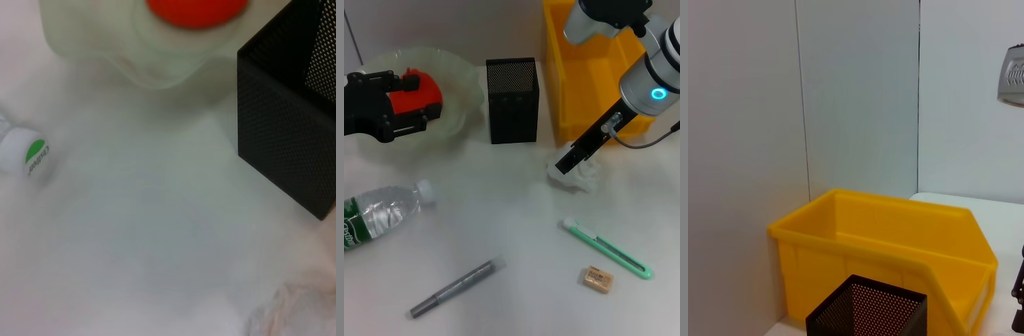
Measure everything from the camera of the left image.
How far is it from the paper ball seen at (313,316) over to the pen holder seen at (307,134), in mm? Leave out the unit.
112
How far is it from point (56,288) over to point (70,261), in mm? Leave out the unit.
18
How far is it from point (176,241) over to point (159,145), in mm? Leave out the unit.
71
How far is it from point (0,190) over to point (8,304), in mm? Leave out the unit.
80
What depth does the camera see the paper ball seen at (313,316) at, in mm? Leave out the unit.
243
